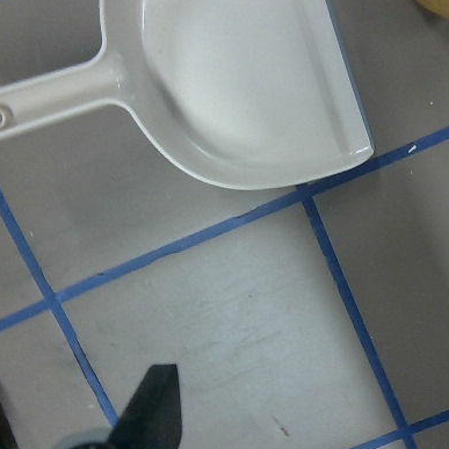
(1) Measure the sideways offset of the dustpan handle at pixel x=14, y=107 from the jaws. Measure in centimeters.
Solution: 21.2 cm to the left
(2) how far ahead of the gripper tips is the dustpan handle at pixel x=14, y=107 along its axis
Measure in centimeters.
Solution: 22.2 cm
